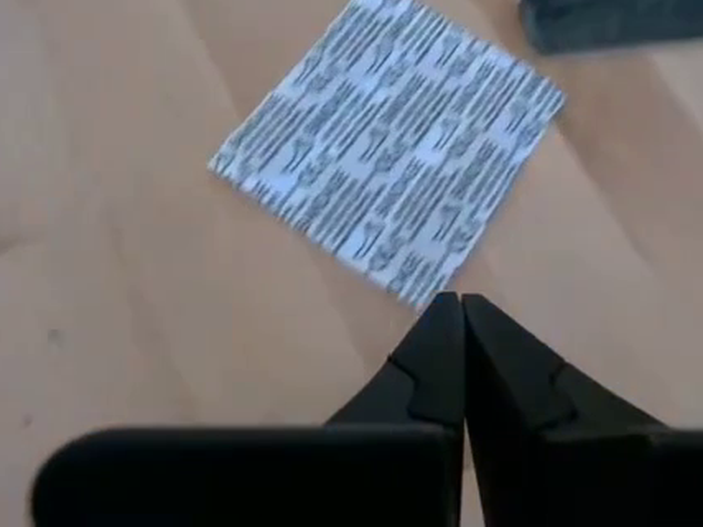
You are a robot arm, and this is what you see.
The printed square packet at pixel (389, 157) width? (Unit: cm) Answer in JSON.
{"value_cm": 8.2}
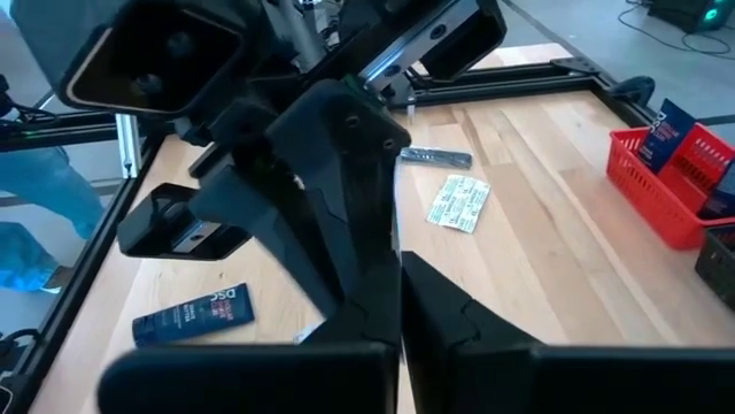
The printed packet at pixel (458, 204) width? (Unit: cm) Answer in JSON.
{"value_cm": 5.5}
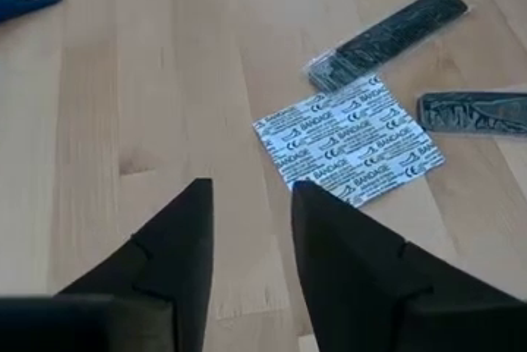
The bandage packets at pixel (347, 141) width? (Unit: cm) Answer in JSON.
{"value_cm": 9.1}
